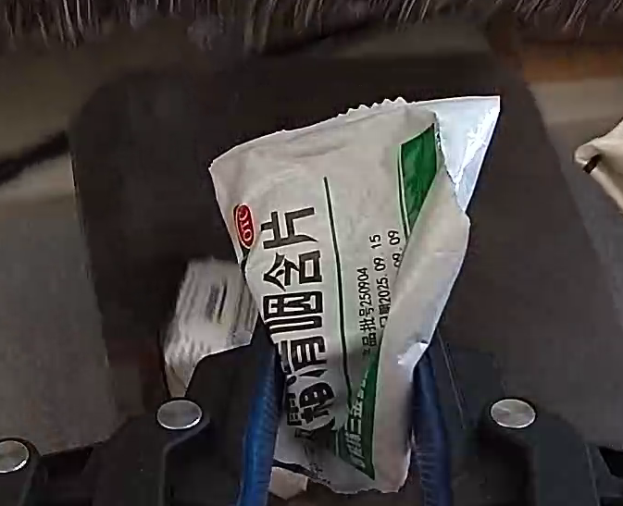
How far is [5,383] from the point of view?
0.346 metres

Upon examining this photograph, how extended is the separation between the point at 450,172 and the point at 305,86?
12.2 cm

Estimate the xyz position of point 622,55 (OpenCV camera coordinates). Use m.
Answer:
(0.319, -0.193, 0.496)

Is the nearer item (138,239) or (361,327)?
(361,327)

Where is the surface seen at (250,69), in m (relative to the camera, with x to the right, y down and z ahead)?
(-0.023, -0.068, 0.204)

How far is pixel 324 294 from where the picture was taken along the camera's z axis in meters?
0.101

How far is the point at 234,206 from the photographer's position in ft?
0.360

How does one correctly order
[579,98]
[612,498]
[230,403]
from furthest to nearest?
[579,98]
[230,403]
[612,498]

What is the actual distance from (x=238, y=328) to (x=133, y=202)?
5.7cm

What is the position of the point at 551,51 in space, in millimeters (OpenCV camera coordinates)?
(218, -179, 462)

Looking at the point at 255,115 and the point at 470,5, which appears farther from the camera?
the point at 470,5

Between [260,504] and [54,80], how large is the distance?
0.380 meters

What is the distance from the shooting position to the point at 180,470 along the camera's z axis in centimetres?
7.5

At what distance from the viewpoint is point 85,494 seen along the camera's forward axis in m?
0.073

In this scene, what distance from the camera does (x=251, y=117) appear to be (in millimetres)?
198

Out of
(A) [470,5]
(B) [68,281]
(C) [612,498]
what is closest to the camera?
(C) [612,498]

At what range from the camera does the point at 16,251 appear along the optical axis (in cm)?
37.0

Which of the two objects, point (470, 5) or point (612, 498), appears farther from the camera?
point (470, 5)

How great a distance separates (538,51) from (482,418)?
46.5 centimetres

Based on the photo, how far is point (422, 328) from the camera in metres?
0.097

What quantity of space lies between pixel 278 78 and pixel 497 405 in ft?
0.521

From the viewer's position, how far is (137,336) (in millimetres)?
165
